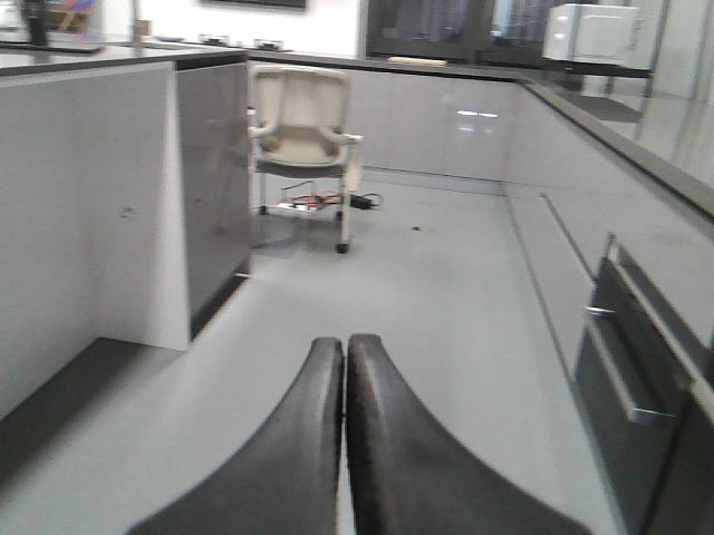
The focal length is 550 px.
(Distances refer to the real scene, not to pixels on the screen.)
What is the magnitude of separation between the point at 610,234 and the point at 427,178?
2.547 metres

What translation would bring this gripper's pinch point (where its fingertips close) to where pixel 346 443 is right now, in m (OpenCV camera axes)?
(0.000, 0.012, -0.004)

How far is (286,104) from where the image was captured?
7.979 ft

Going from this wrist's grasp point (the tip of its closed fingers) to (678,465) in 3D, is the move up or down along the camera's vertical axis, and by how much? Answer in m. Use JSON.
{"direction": "down", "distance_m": 0.336}

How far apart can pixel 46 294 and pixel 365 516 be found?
1.679 meters

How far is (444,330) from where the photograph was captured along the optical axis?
6.597 feet

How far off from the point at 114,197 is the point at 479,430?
4.060 ft

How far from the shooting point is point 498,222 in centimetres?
323.8

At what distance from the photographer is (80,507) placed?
119.8 centimetres

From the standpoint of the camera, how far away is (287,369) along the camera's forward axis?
1718mm

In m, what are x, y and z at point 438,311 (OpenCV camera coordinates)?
(0.371, 0.261, 2.142)

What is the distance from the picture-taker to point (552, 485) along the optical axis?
4.413 ft

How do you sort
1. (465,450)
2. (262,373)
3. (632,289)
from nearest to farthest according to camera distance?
1. (465,450)
2. (632,289)
3. (262,373)

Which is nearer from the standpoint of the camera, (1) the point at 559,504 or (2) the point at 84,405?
(1) the point at 559,504

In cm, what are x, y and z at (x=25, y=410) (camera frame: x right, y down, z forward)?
(-84.4, 44.2, 147.7)

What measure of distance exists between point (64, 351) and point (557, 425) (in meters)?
1.445

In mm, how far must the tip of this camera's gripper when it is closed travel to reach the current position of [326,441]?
43

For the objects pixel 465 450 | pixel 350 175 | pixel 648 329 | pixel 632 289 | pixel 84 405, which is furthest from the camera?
pixel 350 175

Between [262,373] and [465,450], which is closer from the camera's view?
[465,450]

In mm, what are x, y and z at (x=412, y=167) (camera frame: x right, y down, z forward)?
(486, -543, 3890)

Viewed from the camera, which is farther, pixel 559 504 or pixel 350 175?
pixel 350 175

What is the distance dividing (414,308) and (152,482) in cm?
117.6

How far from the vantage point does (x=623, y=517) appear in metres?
1.139

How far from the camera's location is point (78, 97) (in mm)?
1536

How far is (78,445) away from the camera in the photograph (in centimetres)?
136.8

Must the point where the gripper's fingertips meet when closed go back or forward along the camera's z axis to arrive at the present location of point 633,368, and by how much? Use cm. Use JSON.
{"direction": "forward", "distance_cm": 102.4}

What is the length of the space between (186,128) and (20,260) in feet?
1.830
